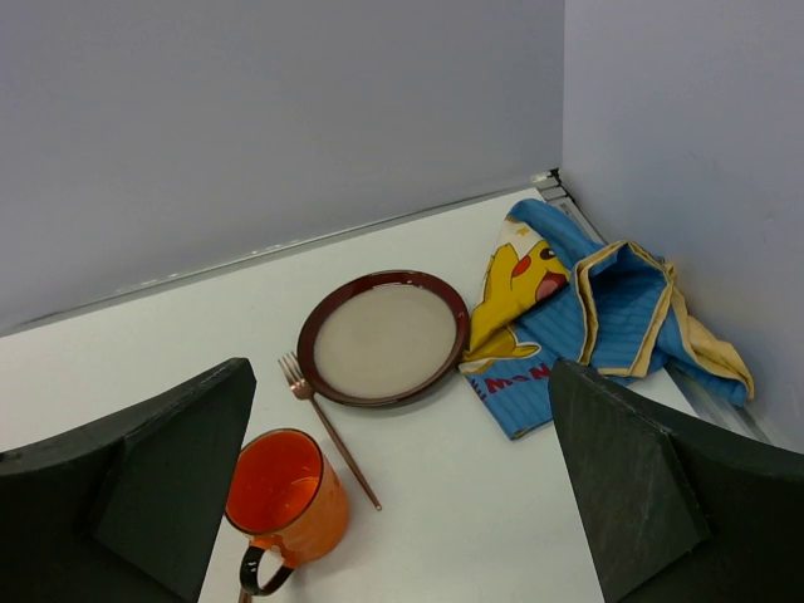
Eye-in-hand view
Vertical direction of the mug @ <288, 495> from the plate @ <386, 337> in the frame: down
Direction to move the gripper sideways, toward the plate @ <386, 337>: left.
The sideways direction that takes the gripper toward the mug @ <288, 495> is left.
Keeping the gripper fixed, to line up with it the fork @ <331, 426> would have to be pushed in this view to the right.
